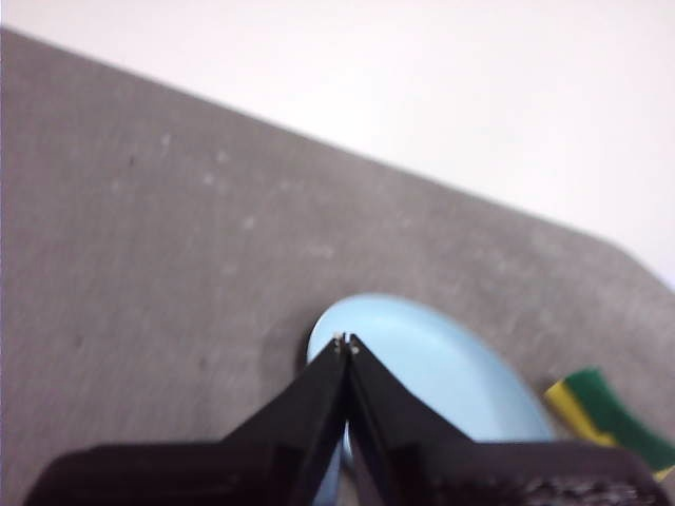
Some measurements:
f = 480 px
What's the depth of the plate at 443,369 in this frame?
The picture puts the plate at 443,369 at a depth of 415 mm.
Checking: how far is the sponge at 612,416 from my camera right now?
From where the picture was taken, the sponge at 612,416 is about 418 mm away.
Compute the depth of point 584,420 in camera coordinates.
In this image, the depth of point 584,420 is roughly 425 mm.
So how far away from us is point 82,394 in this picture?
The picture puts point 82,394 at a depth of 258 mm.
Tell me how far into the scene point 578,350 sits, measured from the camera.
Point 578,350 appears at a camera distance of 581 mm.
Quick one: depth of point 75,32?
In this image, the depth of point 75,32 is roughly 646 mm.
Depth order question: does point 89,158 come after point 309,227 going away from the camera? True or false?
False.
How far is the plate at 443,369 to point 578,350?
From the plate at 443,369 to point 578,350 it is 257 mm.
